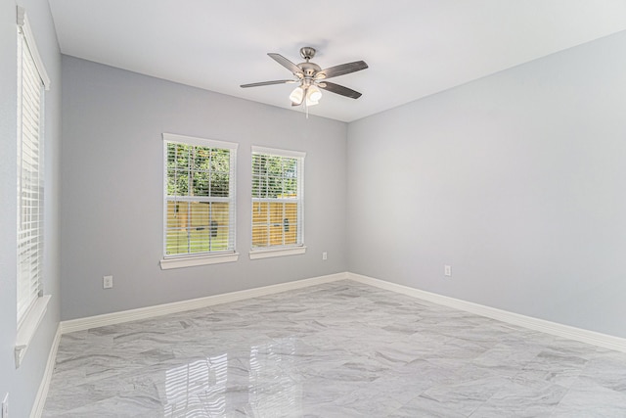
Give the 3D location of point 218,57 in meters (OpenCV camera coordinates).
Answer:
(-0.95, -1.53, 3.33)

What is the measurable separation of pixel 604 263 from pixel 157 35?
176 inches

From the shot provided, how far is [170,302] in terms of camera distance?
391cm

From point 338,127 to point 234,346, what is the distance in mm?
3877

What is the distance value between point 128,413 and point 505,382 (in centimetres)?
252

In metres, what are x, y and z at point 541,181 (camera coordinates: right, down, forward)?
(2.31, -0.28, 3.34)

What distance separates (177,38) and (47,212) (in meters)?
1.82

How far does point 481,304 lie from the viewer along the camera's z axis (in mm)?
3854

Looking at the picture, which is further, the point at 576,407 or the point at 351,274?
the point at 351,274

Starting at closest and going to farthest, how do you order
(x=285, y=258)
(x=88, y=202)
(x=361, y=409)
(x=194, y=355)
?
(x=361, y=409), (x=194, y=355), (x=88, y=202), (x=285, y=258)

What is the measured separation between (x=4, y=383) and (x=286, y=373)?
166 cm

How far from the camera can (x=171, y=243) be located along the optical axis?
13.0ft

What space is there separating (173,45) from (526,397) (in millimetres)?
3998

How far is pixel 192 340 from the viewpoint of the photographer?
310 centimetres

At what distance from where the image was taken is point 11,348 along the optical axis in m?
1.44

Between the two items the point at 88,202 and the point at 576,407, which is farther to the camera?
the point at 88,202

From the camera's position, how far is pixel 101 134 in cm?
347

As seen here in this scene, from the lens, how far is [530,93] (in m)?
3.43

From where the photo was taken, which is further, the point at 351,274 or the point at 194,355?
the point at 351,274

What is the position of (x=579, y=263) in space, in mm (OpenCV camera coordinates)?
(2501, 514, 3096)

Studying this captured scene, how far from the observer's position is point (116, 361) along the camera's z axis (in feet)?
8.72

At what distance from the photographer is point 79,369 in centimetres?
253

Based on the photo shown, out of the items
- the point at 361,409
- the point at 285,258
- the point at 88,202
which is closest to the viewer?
the point at 361,409
